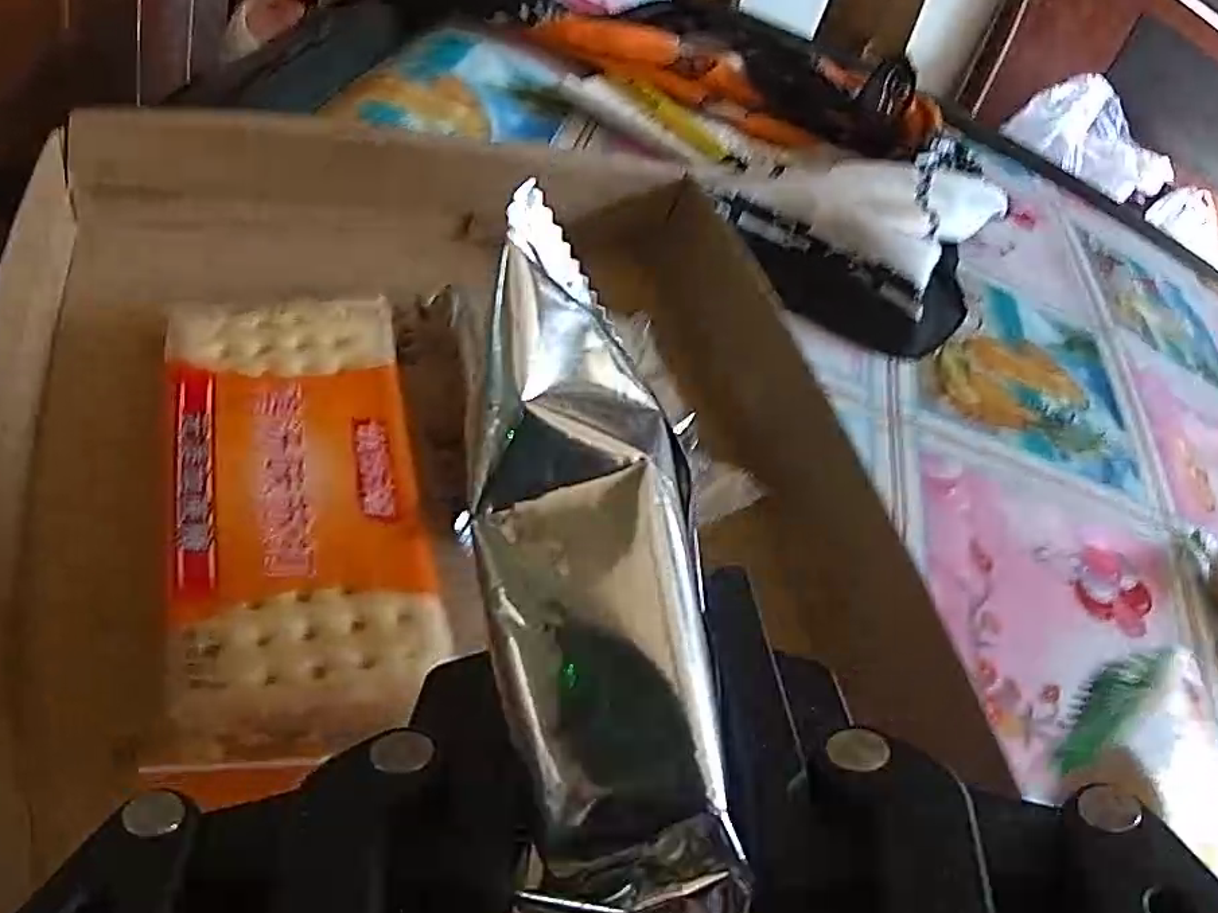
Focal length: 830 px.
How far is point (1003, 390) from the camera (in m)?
0.33
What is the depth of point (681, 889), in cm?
6.6
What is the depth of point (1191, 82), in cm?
138.0
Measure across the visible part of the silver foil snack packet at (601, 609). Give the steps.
Physical size ~ 2.1 cm
Edge pixels: (487, 626), (700, 595)
Size in the image = sqrt((700 - 487)**2 + (626 - 595)**2) = 215 px
